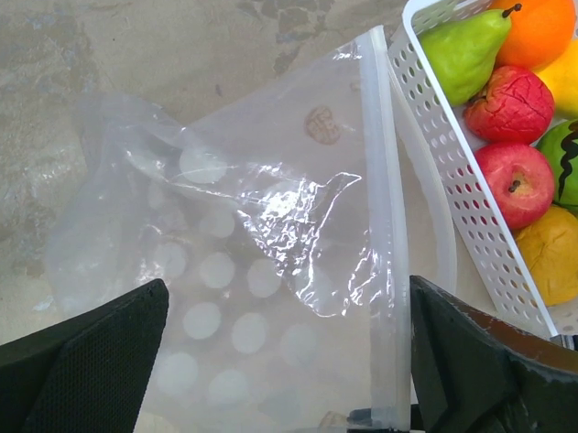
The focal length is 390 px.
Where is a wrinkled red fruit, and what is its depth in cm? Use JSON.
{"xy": [509, 112], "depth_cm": 32.0}
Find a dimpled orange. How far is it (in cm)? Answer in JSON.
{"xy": [544, 20], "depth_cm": 31.5}
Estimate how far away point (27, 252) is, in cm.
31.3
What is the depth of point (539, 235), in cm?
33.1
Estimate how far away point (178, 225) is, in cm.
32.5
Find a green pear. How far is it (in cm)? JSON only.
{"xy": [461, 43], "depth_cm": 30.2}
